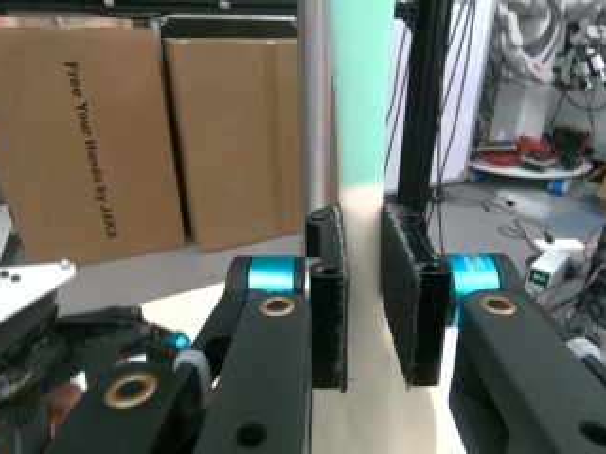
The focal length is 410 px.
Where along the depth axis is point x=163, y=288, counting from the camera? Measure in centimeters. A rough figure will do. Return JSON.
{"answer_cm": 165}

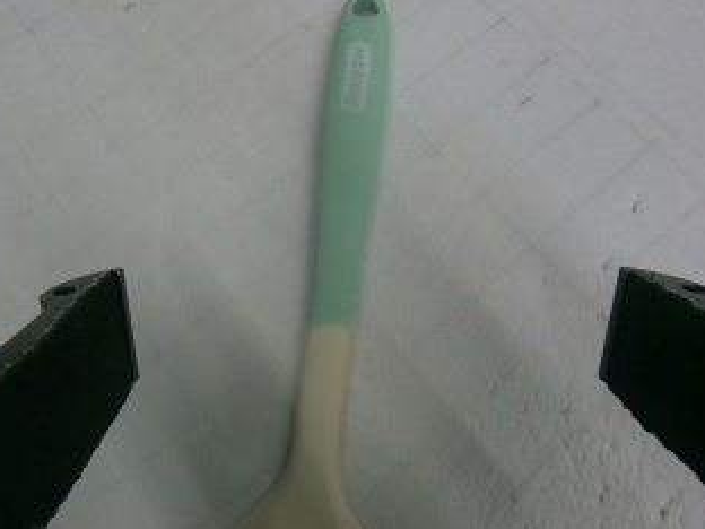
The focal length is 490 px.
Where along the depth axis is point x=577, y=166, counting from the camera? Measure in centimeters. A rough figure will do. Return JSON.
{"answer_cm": 14}

